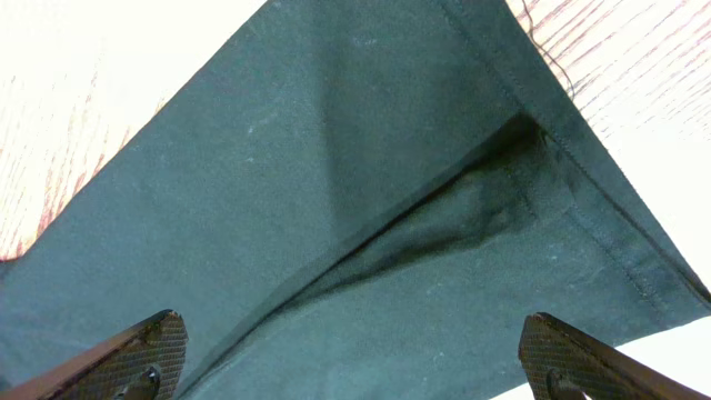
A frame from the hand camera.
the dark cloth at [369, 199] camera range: 7.9 in.
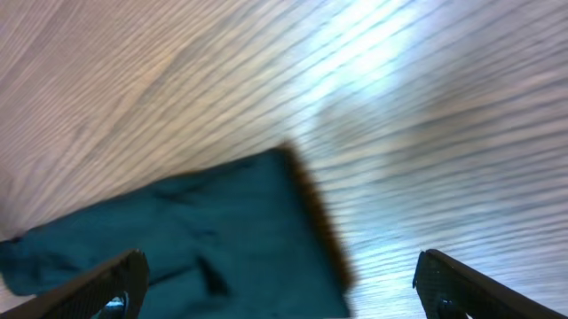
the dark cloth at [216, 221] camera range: 10.1 in.
